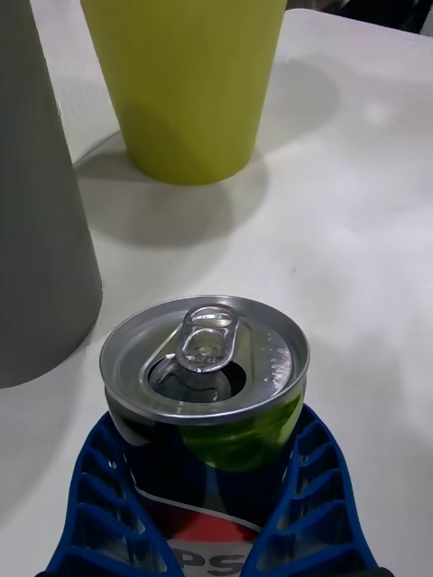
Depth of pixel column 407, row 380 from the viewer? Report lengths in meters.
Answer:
Approximately 0.274 m.
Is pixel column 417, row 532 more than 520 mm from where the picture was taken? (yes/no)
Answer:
No.
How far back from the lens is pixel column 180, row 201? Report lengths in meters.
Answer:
Approximately 0.383 m.
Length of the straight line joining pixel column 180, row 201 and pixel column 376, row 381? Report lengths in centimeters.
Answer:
Approximately 25.8 cm.
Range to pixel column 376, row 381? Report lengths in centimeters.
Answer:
Approximately 27.3 cm.
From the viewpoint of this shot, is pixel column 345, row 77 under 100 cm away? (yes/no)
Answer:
Yes.
